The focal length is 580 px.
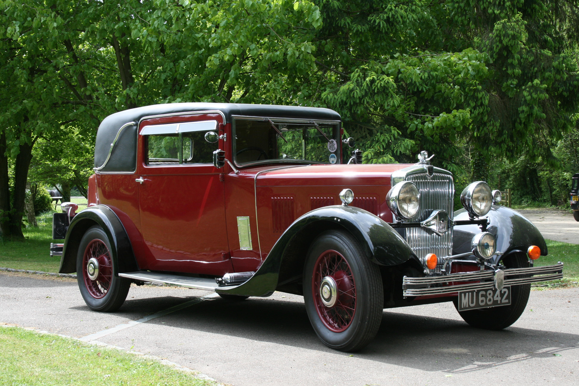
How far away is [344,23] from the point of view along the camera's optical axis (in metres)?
11.3

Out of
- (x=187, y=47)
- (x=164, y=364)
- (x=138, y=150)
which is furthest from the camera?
(x=187, y=47)

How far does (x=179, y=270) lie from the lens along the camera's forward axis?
643 centimetres

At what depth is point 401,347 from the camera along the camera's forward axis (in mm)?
4855

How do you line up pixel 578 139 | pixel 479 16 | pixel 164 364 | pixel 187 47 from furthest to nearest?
pixel 578 139, pixel 479 16, pixel 187 47, pixel 164 364

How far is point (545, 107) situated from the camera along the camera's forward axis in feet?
44.1

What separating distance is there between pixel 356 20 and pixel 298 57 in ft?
5.99

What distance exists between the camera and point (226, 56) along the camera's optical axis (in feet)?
31.2

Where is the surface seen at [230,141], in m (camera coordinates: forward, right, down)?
(5.93, -0.60, -0.53)

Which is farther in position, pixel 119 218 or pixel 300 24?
pixel 300 24

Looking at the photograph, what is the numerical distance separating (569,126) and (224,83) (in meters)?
8.49

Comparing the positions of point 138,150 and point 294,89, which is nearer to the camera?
point 138,150

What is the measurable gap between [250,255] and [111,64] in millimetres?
10680

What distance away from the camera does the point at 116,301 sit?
662 centimetres

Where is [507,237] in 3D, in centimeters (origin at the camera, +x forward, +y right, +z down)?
(519, 194, 40)

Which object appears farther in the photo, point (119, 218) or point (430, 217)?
point (119, 218)

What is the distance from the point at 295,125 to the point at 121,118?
221 cm

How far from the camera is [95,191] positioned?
7320 mm

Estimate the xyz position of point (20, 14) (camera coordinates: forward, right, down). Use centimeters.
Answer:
(1112, -514, -340)

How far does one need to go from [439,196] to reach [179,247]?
2838 millimetres

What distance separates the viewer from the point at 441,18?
1368 cm

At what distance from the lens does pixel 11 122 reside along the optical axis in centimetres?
1257

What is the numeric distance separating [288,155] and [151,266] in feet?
6.71
